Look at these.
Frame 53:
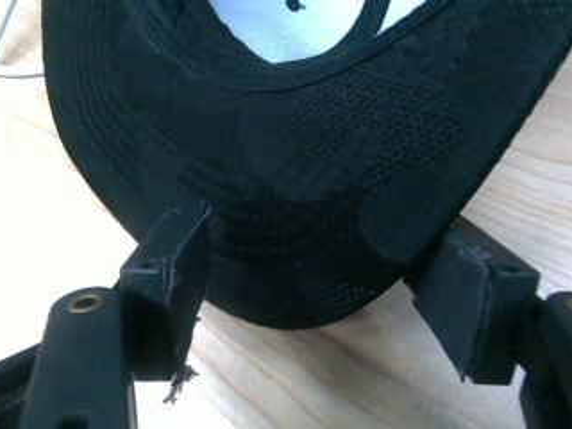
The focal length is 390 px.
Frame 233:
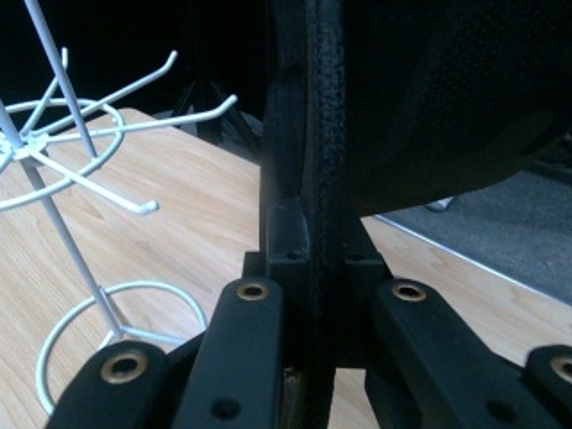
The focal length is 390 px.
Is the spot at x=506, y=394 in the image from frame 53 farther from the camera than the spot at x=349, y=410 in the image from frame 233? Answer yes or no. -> no
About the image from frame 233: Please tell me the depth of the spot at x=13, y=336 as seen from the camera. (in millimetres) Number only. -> 326
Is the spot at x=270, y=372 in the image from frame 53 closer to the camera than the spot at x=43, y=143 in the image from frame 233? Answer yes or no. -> yes
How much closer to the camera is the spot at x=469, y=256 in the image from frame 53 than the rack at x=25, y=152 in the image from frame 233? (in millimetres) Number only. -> 101
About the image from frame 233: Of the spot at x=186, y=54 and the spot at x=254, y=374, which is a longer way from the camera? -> spot at x=186, y=54
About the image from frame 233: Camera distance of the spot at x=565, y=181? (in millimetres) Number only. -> 1607
